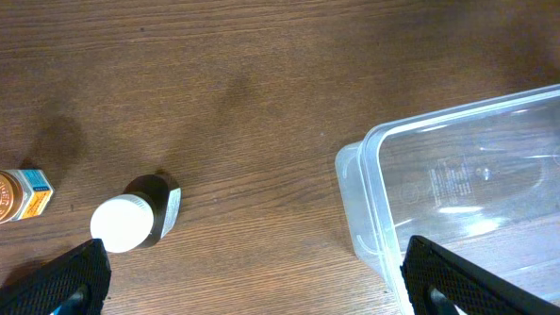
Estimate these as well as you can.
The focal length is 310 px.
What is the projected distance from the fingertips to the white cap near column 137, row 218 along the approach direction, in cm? 6.2
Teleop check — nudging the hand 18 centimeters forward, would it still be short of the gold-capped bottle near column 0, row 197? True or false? false
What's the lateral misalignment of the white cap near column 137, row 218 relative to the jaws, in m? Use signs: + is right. -0.066
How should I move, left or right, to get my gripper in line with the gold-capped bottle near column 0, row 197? left
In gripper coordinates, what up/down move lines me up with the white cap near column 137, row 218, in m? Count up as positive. -0.037
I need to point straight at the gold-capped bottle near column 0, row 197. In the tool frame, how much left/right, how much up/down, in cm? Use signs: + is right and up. [-18.4, -5.6]
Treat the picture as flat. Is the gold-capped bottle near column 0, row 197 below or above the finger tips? above
